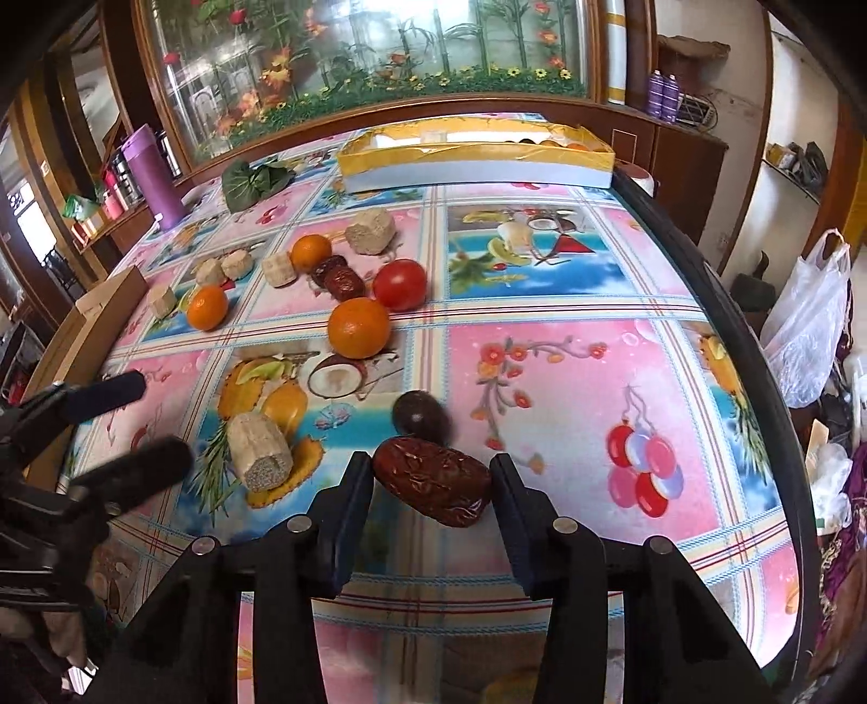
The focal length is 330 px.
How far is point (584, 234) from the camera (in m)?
0.226
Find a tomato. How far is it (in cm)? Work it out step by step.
Position in the image: (401, 282)
Edge pixels: (372, 285), (427, 285)
Apparent span = 427 − 372 = 55 px
Real span ≈ 3.1 cm
Depth = focal length × real span / apparent span = 330 × 3.1 / 55 = 18.6 cm
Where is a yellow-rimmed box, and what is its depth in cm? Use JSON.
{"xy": [438, 150], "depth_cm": 26.5}
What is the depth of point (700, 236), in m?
1.089
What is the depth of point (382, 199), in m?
0.301
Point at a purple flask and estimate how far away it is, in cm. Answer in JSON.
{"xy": [173, 208], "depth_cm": 42.6}
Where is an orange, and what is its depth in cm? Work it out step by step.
Position in the image: (359, 326)
Edge pixels: (327, 328), (390, 328)
Apparent span = 390 − 327 = 63 px
Real span ≈ 3.3 cm
Depth = focal length × real span / apparent span = 330 × 3.3 / 63 = 17.3 cm
